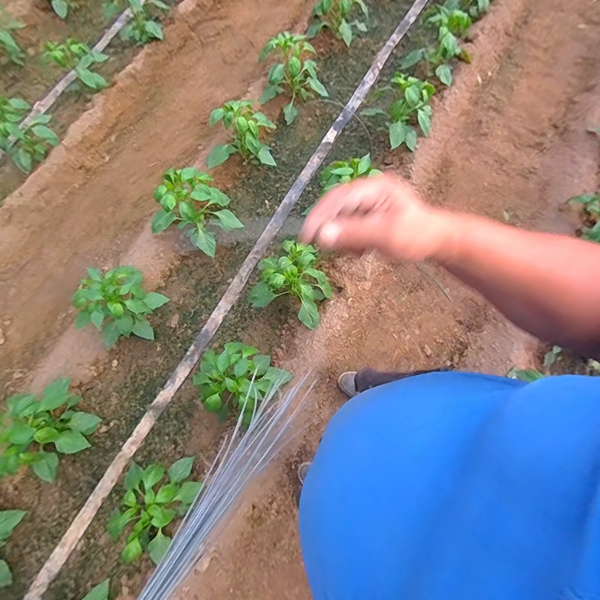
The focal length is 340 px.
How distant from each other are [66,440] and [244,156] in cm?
135.5

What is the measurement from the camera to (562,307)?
0.334m

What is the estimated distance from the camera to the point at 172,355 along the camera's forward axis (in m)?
1.455

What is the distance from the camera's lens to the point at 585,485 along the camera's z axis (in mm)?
184

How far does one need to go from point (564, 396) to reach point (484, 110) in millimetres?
1880

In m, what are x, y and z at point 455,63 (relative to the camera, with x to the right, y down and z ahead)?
(0.755, -1.145, 1.660)

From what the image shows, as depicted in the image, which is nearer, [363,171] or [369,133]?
[363,171]

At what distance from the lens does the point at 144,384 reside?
55.77 inches

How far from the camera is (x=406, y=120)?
1.616 meters

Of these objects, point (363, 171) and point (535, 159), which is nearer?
point (363, 171)

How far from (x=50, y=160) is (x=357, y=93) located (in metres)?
1.511

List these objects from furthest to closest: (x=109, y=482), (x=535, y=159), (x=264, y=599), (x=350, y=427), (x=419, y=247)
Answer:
1. (x=535, y=159)
2. (x=109, y=482)
3. (x=264, y=599)
4. (x=350, y=427)
5. (x=419, y=247)

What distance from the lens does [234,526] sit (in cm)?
122.1

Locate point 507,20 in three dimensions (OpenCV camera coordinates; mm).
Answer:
(1053, -1418, 1739)

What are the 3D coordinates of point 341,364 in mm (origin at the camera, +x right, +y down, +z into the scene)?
(169, 262, 1388)

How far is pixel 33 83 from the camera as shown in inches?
71.84

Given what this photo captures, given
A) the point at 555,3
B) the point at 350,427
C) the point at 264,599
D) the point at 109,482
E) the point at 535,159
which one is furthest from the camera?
the point at 555,3

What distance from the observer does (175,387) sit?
4.622 feet

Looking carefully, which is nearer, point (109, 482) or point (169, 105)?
point (109, 482)

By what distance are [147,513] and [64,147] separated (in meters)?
1.623

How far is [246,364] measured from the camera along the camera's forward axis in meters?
1.146

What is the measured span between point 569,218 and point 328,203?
1.687 m

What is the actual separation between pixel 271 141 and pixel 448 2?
118.6 centimetres
